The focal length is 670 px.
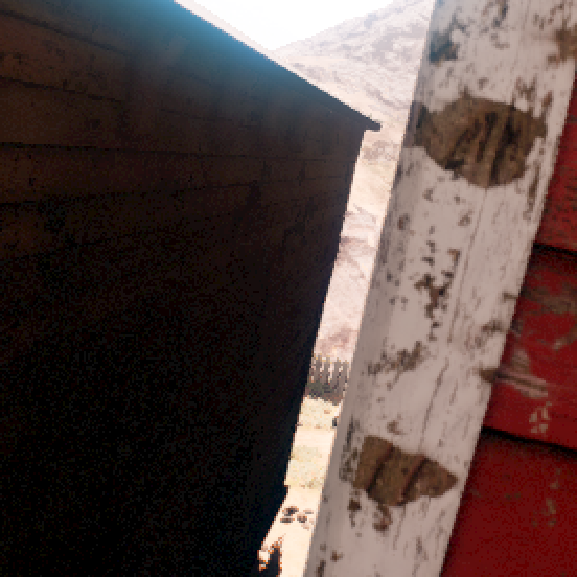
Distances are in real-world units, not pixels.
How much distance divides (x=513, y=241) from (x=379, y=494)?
0.32 m

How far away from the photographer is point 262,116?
16.7 feet

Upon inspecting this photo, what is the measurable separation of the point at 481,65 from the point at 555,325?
0.99ft

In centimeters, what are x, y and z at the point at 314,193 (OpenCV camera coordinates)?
(35, -115, 784)

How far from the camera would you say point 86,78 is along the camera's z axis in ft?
8.96

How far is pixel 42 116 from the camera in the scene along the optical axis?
256 centimetres

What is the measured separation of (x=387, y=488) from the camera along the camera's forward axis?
78cm

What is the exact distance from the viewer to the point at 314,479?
14.3 metres

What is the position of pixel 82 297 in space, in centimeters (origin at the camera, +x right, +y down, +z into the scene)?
(-89, 1, 330)

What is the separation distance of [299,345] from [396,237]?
903 centimetres

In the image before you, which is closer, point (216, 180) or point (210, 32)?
point (210, 32)

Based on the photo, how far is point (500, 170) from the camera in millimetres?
684

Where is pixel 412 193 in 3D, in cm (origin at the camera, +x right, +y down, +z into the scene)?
(14, -11, 72)

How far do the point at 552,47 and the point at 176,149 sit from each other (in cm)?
326

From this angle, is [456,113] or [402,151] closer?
[456,113]

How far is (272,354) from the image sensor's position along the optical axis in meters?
7.97

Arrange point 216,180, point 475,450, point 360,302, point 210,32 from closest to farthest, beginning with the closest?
1. point 475,450
2. point 210,32
3. point 216,180
4. point 360,302

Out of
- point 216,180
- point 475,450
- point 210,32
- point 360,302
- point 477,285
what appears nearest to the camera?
point 477,285

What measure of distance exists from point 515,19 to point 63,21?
7.23 feet

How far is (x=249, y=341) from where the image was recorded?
6712 mm

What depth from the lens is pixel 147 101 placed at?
3080 millimetres

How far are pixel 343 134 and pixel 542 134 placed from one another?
835 cm

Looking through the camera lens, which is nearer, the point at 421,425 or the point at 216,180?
the point at 421,425
